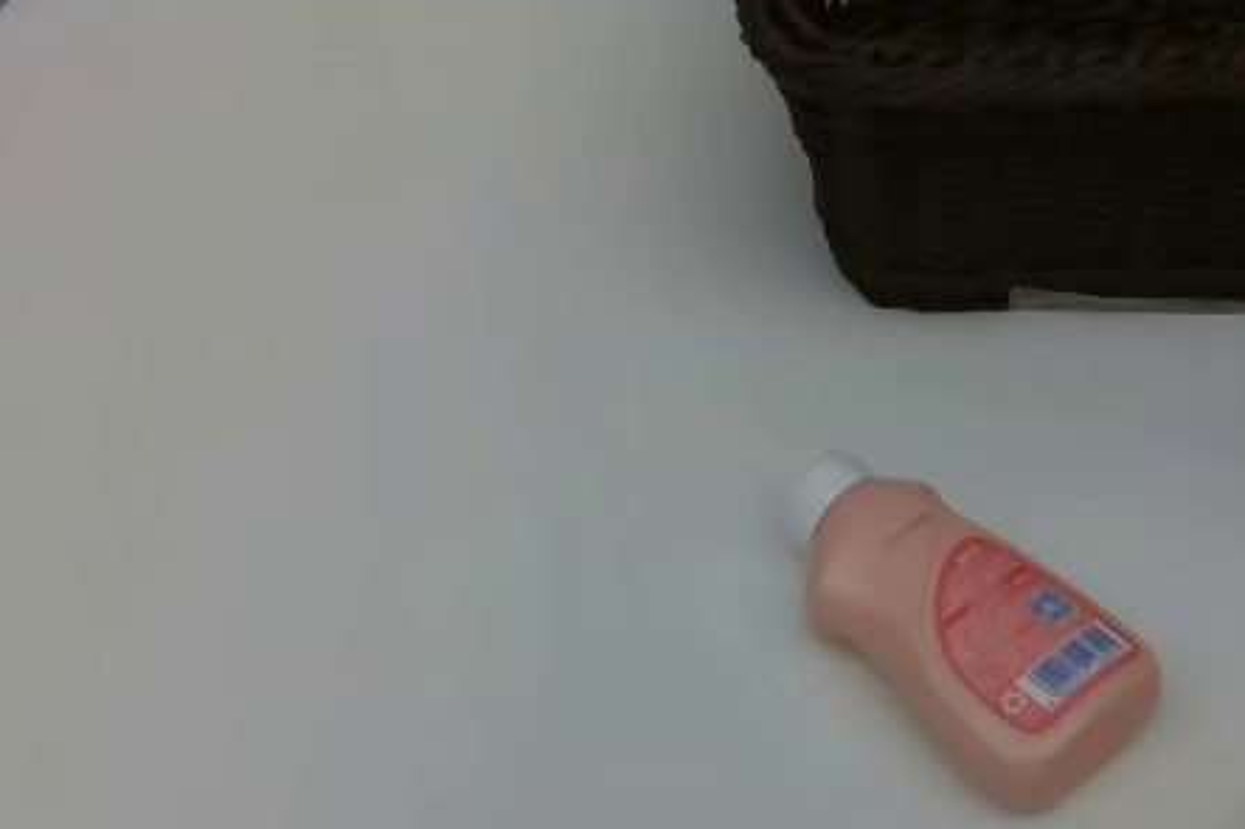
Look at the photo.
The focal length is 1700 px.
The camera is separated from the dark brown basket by 46.6 cm.
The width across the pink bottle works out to 4.7 cm.
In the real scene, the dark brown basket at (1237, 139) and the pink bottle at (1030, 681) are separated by 17.0 cm, point to point.
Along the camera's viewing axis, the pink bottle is 40.6 cm out.
